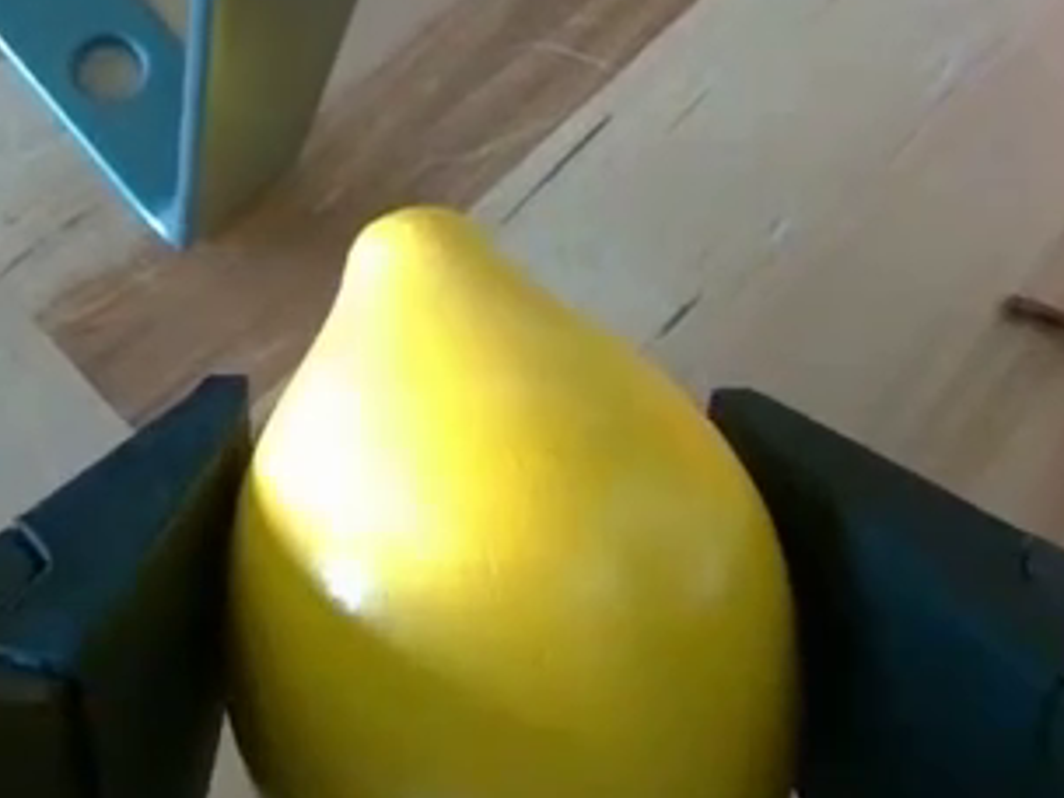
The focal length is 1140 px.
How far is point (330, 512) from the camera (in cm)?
7.7
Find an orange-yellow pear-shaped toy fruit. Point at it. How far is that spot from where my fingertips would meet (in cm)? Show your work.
Where the fingertips would meet: pixel (474, 446), depth ≈ 11.0 cm
Orange-yellow pear-shaped toy fruit: pixel (512, 694), depth ≈ 7.1 cm
Forward = object depth − fingertip depth = 7.1 − 11.0 = -3.9 cm
Right of the fingertips ≈ -0.1 cm
Down from the fingertips ≈ 0.9 cm
Straight-line distance = √(forward² + right² + down²) = √((-3.9)² + (-0.1)² + 0.9²) = 4.0 cm
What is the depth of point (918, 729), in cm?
6.8
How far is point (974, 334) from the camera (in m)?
0.127
